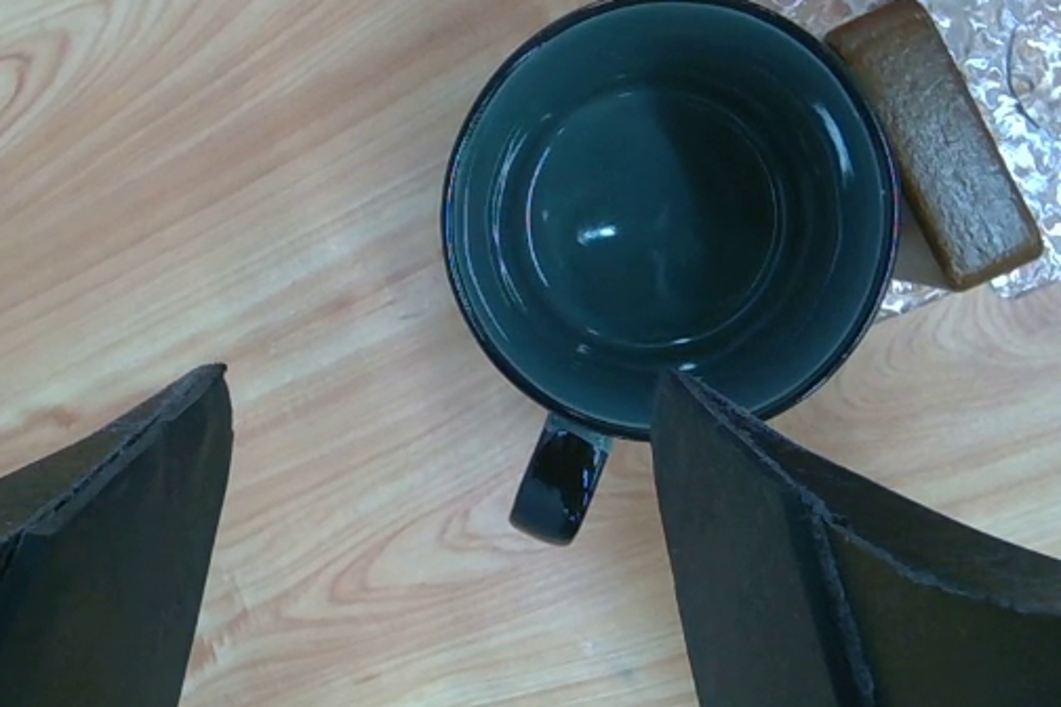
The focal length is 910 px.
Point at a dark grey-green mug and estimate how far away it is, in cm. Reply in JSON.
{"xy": [670, 179], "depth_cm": 26.1}
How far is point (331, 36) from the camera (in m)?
0.287
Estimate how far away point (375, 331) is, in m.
0.291
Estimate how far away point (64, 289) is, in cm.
31.2
